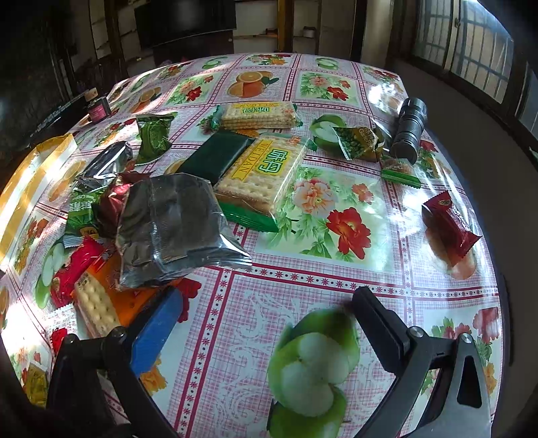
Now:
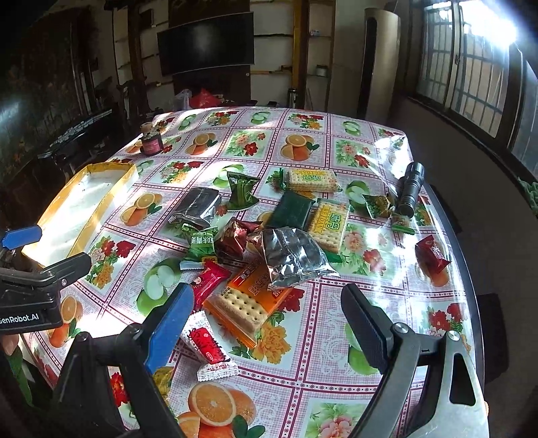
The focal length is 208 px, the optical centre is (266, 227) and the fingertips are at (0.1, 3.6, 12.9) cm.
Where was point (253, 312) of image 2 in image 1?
[105, 317]
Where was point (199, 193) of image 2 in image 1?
[108, 149]
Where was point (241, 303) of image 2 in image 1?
[96, 300]
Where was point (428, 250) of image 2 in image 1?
[445, 214]
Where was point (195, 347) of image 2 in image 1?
[54, 355]
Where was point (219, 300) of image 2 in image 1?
[77, 291]
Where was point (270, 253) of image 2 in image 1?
[126, 221]
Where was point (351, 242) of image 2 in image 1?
[307, 196]
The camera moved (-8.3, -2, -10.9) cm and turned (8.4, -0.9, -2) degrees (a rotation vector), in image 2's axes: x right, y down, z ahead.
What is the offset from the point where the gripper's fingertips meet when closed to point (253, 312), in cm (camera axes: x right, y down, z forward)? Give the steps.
Match in image 1: (105, 317)
Lens distortion: too large to triangulate
Estimated depth ≈ 18.8 cm
Right of the camera ≈ -1.2 cm
Down from the camera ≈ 8.1 cm
From the fingertips = (right, down, depth) − fingertips = (-1.2, 8.1, 18.8) − (0.1, 3.6, 12.9) = (-1.3, 4.5, 5.9) cm
Between the fingers? no
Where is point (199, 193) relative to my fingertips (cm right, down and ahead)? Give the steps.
Match in image 1: (108, 149)
Lens distortion: too large to triangulate
Estimated depth ≈ 31.1 cm
Right of the camera ≈ -10.6 cm
Down from the camera ≈ -5.4 cm
From the fingertips = (right, down, depth) − fingertips = (-10.6, -5.4, 31.1) − (0.1, 3.6, 12.9) = (-10.7, -9.0, 18.2) cm
Between the fingers? no
